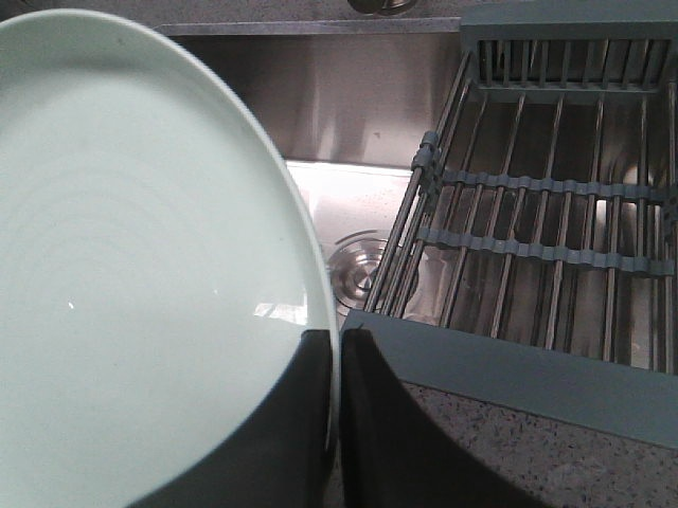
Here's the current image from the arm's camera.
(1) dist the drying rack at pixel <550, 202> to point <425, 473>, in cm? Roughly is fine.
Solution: Best guess: 41 cm.
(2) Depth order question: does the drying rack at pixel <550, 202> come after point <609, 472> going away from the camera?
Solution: Yes
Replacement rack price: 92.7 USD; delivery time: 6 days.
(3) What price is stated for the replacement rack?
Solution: 92.7 USD
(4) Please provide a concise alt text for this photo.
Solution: A large pale round object is seen close to the camera, with a metal sink and a rack of metal rods behind it.
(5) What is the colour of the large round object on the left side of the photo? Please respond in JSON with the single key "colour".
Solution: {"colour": "white"}
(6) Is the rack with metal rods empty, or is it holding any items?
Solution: The visible part of the rack is empty.
